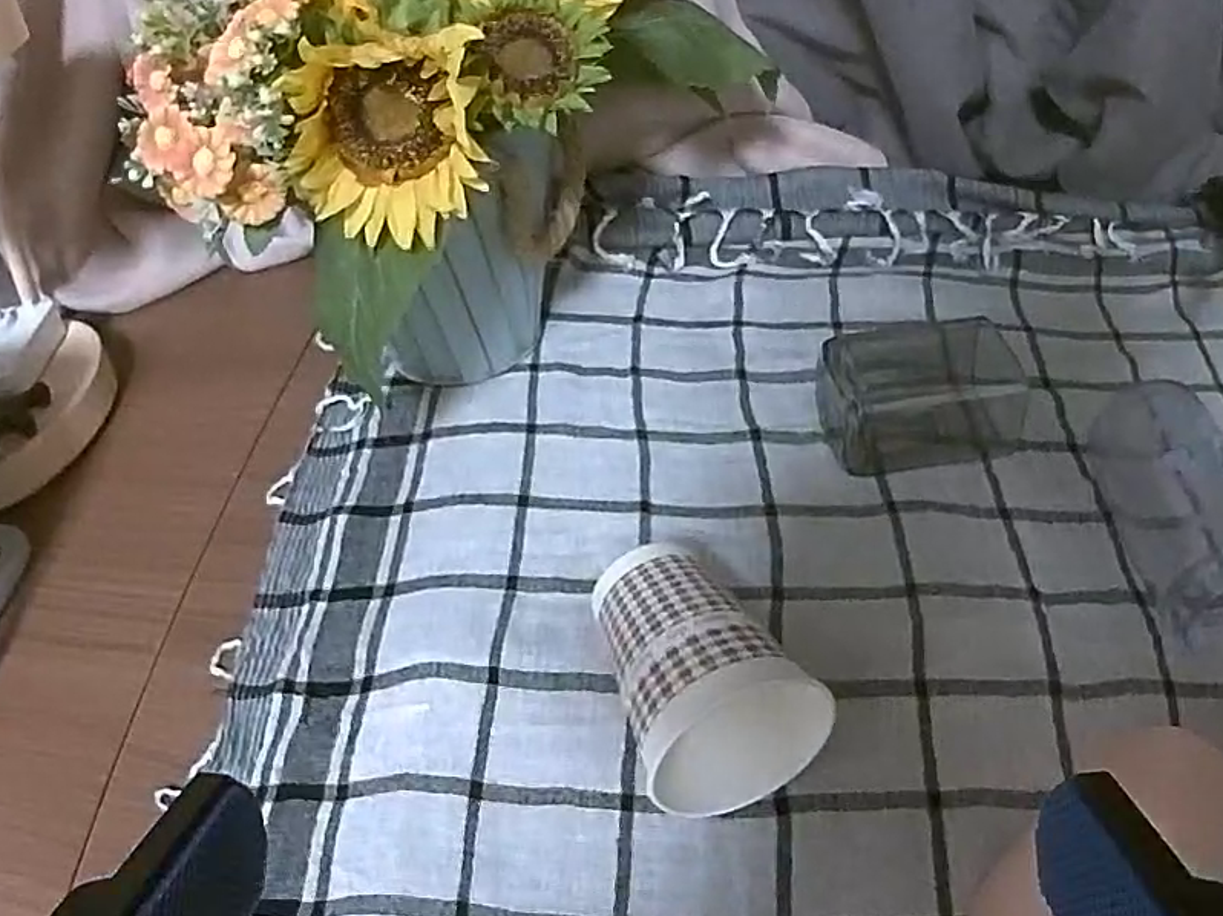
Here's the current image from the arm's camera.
If a hand at the photo's centre reaches for the pink cup at [1193, 789], does it go right or left? -> Right
If a pan meant to centre the lamp went the right way but far too far, which edge of the view would the lamp drift toward, left or right? -> Right
Of the two sideways gaps around the lamp, is the gap to the left border the larger one? -> No
If the items were numbered upward starting from the bottom of the picture, which of the lamp or the plaid paper cup at [710, 682] gets the larger number? -> The lamp
Viewed from the camera, which direction does the plaid paper cup at [710, 682] move if it trades places with the pink cup at [1193, 789]: left or right? -> Right
Looking from the camera, on which side of the sunflower vase would you find the plaid paper cup at [710, 682], right or left? -> Right
